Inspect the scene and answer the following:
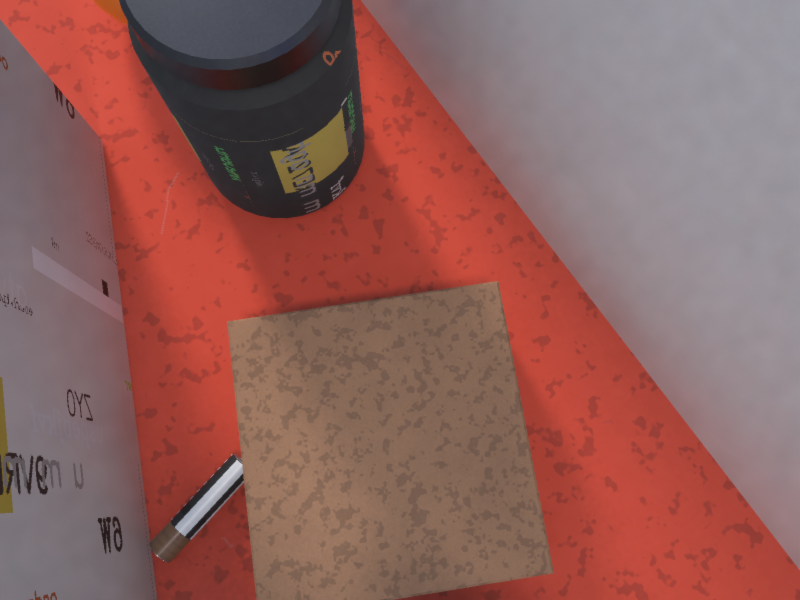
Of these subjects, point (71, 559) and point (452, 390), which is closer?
point (71, 559)

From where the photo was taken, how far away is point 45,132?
0.269 meters

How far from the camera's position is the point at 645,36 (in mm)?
186

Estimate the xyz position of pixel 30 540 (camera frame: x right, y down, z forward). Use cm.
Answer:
(-9.4, 6.1, 20.2)

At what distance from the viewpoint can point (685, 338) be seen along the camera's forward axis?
0.866 ft

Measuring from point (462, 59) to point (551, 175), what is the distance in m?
0.054

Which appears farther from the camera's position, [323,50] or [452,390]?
[452,390]

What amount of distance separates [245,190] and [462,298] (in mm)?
90

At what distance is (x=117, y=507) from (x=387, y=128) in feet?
0.599

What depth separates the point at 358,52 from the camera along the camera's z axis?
345mm

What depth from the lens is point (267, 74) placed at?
21.9 cm

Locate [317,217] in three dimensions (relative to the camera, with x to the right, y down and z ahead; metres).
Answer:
(-0.034, -0.034, 0.327)

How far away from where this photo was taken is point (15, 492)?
199mm

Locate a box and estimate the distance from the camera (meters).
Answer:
[385,448], 0.268 meters

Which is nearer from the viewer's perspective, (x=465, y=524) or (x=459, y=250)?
(x=465, y=524)

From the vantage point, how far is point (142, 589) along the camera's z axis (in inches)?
10.93

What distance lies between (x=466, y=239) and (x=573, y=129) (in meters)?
0.088

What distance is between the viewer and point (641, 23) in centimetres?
18.5
